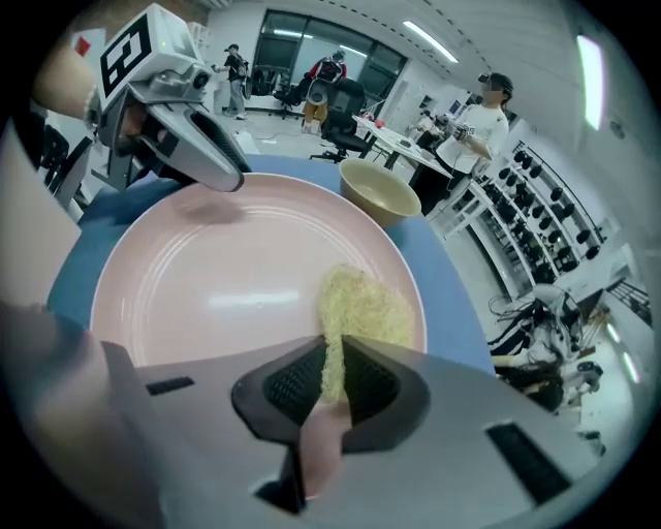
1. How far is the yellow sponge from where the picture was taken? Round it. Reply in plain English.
Relative to the camera, the yellow sponge sits at a depth of 0.12 m.
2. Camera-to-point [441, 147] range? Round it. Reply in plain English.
The distance from the camera to point [441, 147] comes out to 0.94 m.
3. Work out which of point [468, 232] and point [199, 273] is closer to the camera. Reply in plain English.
Between point [468, 232] and point [199, 273], the one closer to the camera is point [199, 273].
